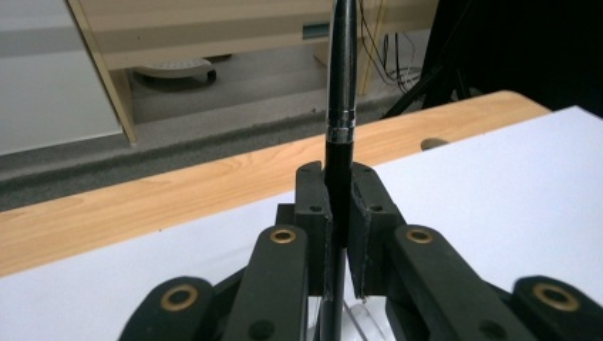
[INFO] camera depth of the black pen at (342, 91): 9 cm
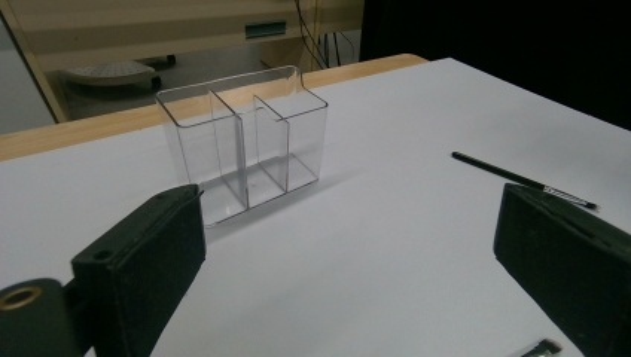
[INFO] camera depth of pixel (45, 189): 30 cm
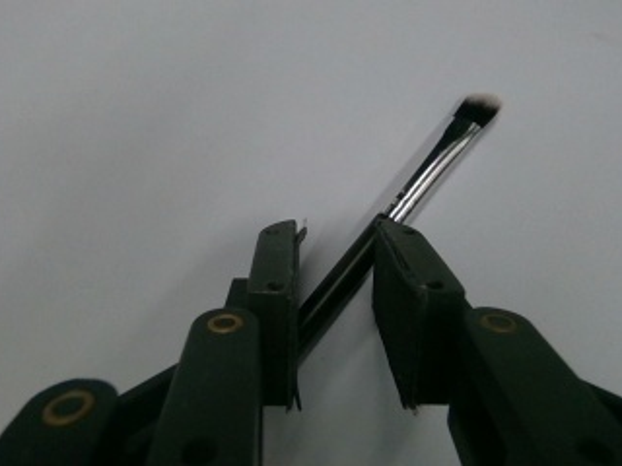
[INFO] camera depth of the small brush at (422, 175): 12 cm
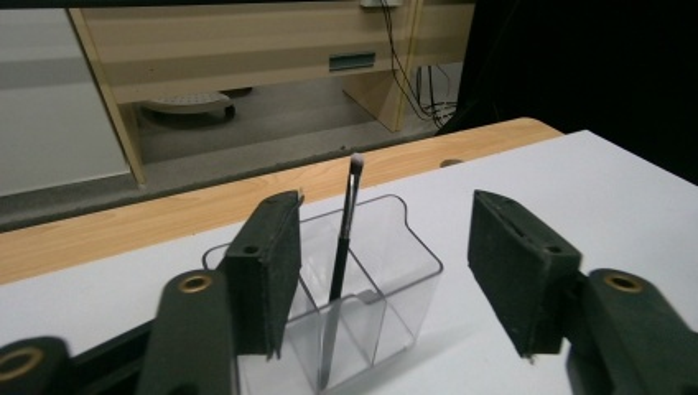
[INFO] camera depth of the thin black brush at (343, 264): 23 cm
